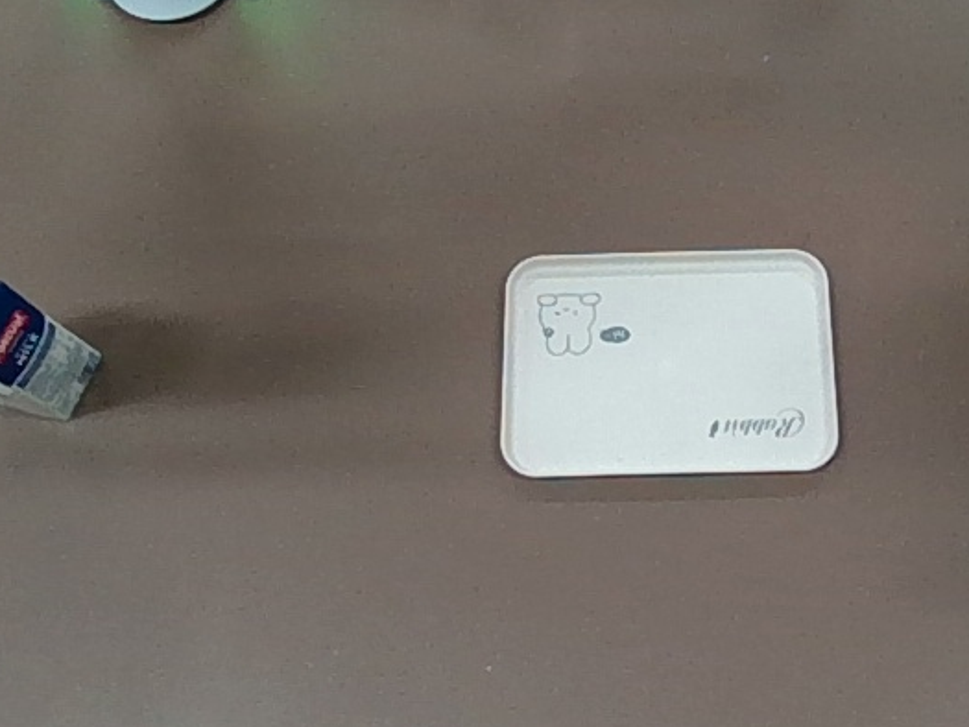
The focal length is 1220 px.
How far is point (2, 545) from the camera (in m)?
1.089
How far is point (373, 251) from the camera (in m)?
1.185
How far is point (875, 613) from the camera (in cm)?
104.9
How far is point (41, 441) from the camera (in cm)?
112.5
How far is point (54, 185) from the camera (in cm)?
121.7
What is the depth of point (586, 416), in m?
1.119
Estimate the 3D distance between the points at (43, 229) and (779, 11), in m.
0.772
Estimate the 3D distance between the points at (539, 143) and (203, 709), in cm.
61.6
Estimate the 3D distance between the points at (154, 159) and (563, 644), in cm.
64.5
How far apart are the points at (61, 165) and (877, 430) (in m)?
0.852
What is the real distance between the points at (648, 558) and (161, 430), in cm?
46.9
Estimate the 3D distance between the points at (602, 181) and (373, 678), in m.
0.518
